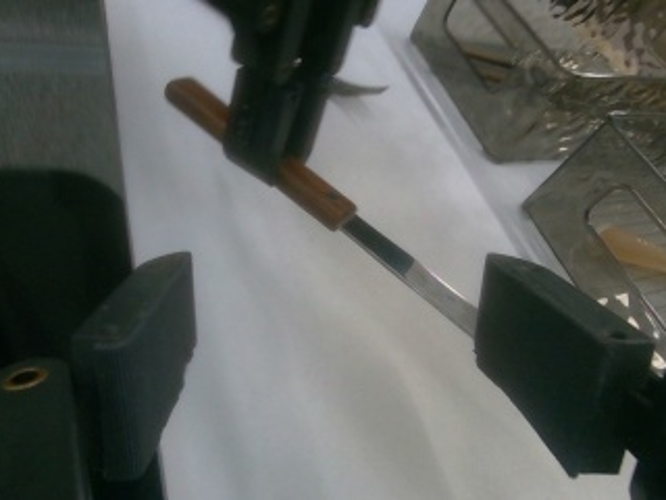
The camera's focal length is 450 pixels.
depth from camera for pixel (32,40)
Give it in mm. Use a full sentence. Pixel (32,40) sits 1112 millimetres from the camera.
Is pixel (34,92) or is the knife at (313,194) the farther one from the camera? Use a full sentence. Comparing the knife at (313,194) and pixel (34,92), the more distant object is pixel (34,92).
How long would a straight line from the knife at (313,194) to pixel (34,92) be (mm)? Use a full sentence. A string stretched from the knife at (313,194) to pixel (34,92) would measure 1175 millimetres.
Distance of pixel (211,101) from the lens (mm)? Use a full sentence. Relative to the camera, pixel (211,101) sits at a depth of 182 millimetres.
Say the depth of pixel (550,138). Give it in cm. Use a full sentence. The distance from the camera to pixel (550,138) is 32.5 centimetres.
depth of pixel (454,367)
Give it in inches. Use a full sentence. The depth of pixel (454,367) is 8.9 inches.
